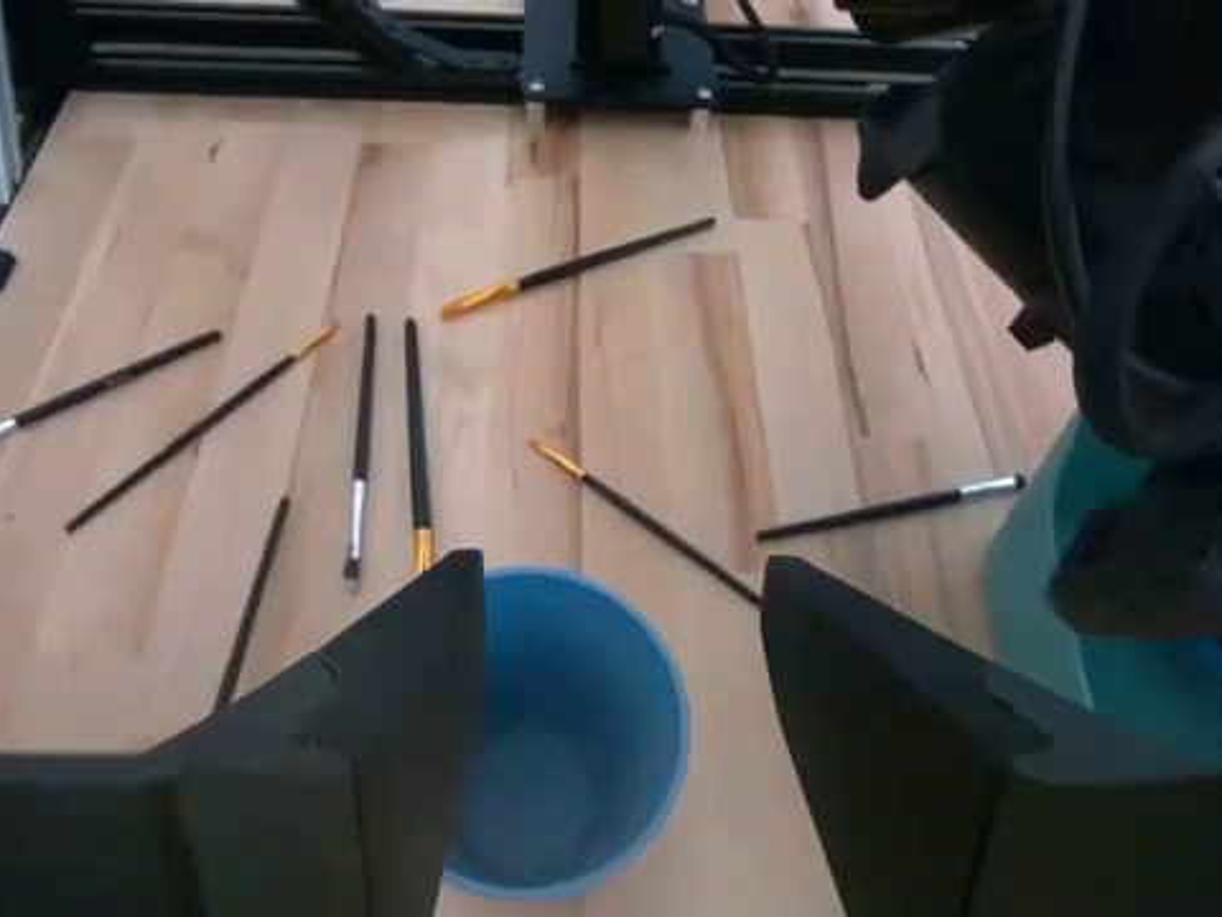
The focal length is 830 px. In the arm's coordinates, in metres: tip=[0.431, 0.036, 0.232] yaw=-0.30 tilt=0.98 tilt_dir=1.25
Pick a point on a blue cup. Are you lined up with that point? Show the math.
Blue cup: at (561, 727)
Spot straight below the gripper: (566, 890)
Offset right in the picture ≈ -0.003 m
Offset up in the picture ≈ 0.054 m
Picture right, in the arm's axes = (cos(yaw), sin(yaw)) = (cos(-0.30), sin(-0.30)) = (0.955, -0.296)
Picture up, in the arm's axes = (-sin(yaw), cos(yaw)) = (0.296, 0.955)
Move = offset right × picture right + offset up × picture up = -0.003 × (0.955, -0.296) + 0.054 × (0.296, 0.955) = (0.013, 0.052) m
New position = tip + move = (0.431, 0.036) + (0.013, 0.052) = (0.444, 0.088) m
Length of the move = √(0.013² + 0.052²) = 0.054 m
Lined up (within 0.02 m)? 0.054 ≥ 0.02, so no
